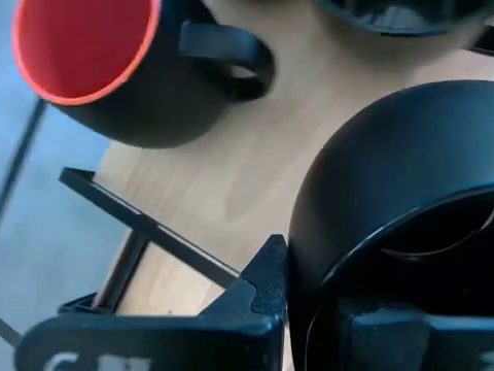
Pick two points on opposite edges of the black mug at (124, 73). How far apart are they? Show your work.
Physical size ~ 13.4 cm
Edges: (22, 73), (274, 73)
Apparent size = 274 - 22 = 252 px
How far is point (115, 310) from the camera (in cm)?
43.1
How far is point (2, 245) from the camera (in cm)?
129.6
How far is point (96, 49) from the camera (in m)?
0.211
